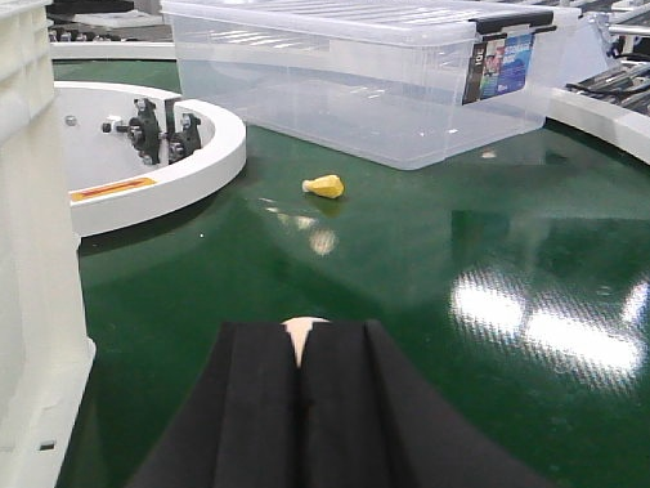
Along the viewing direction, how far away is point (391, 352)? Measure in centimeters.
11.1 cm
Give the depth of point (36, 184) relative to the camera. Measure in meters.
0.336 m
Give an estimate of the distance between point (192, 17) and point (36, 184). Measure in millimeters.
750 mm
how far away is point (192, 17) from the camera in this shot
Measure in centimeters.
100.4 cm
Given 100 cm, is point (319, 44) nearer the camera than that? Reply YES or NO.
YES
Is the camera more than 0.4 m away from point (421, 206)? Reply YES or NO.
YES
